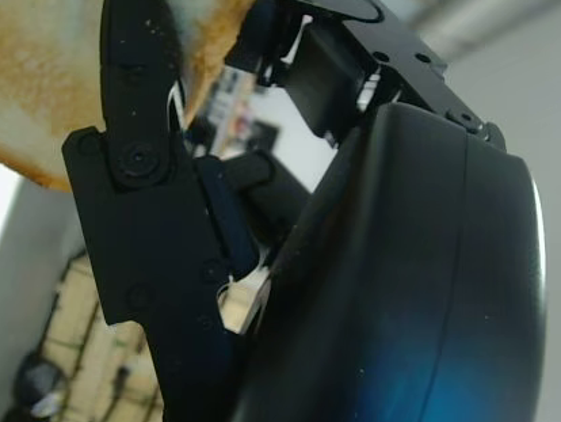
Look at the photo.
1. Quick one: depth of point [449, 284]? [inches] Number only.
2.3
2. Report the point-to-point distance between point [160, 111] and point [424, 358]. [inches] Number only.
2.4
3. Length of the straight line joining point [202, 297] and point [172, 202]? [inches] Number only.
0.7
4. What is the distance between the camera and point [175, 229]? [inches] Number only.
2.8
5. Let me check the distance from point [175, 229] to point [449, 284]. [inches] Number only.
1.8
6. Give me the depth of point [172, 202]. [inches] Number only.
2.9
